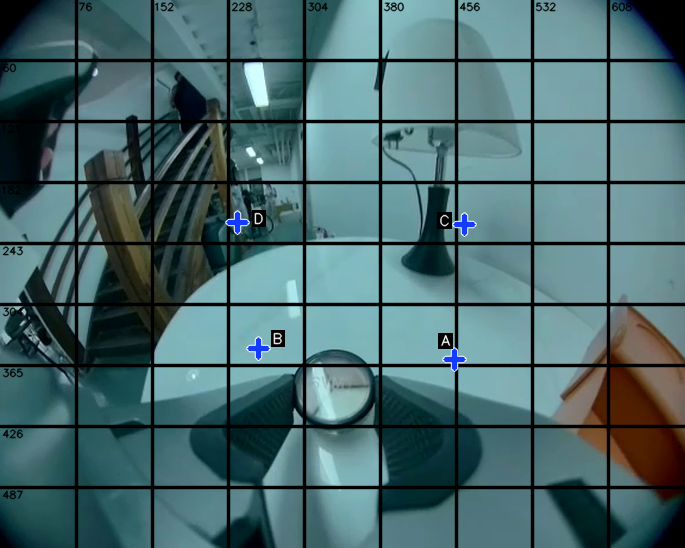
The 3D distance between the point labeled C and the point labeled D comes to 2.998 meters.
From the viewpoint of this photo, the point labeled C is 0.381 meters away.
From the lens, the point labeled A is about 0.143 meters away.
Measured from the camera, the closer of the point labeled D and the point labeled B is the point labeled B.
